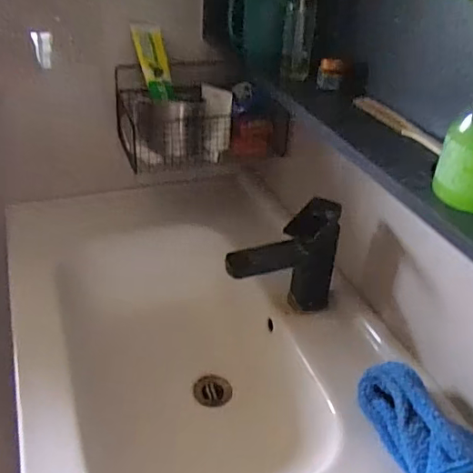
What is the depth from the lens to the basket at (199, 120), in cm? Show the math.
Edges: (116, 130), (291, 116)
Actual size across the view ≈ 31.2 cm
Size in pixels = √((291 - 116)² + (130 - 116)²) = 176 px
Focal length ≈ 530 px
Depth = focal length × actual size / size in pixels = 530 × 31.2 / 176 = 94.0 cm
